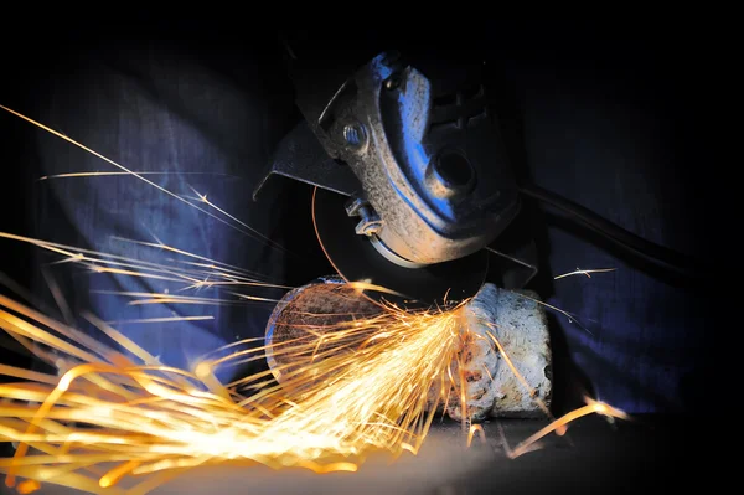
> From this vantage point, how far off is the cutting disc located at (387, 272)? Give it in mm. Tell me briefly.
About 599 mm from the camera.
